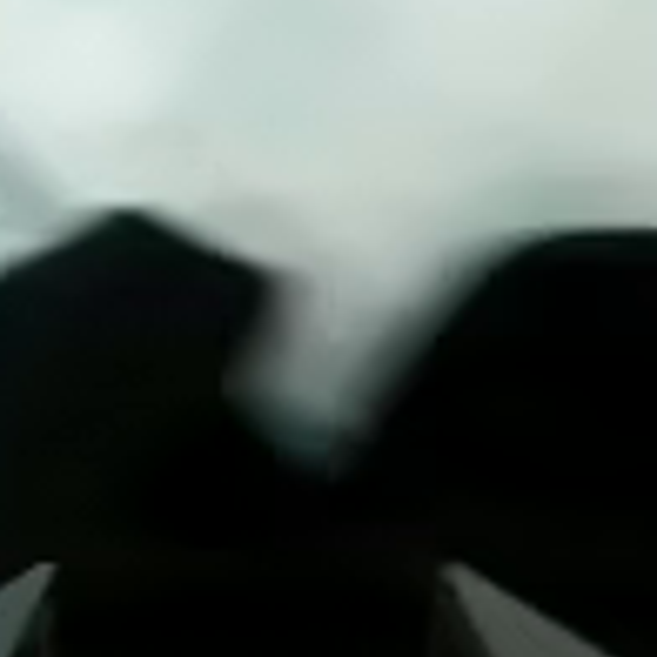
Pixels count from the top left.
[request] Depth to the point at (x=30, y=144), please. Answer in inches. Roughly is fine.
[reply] 16 in
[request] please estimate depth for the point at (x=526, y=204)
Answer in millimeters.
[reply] 353 mm
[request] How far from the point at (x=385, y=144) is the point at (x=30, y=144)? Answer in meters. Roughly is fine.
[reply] 0.11 m
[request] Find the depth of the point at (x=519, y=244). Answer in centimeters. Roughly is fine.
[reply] 35 cm
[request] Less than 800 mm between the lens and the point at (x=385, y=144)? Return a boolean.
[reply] true
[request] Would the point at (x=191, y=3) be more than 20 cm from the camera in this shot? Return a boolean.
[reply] true
